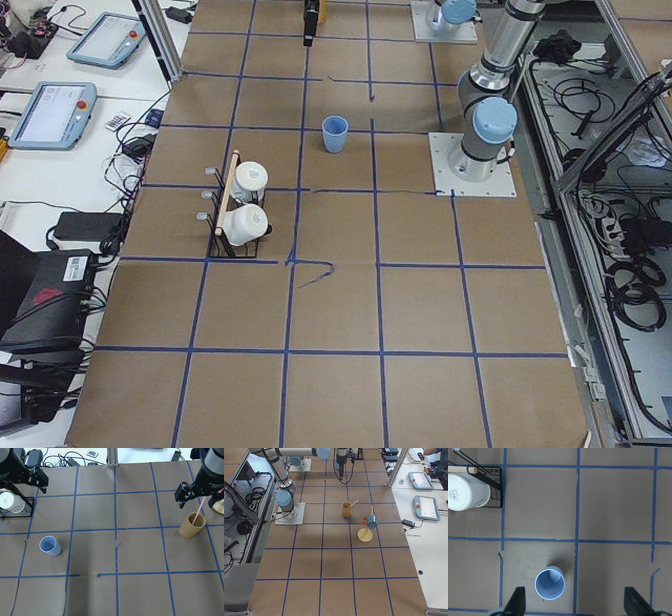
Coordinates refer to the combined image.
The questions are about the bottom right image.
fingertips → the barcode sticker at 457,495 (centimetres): 36.6
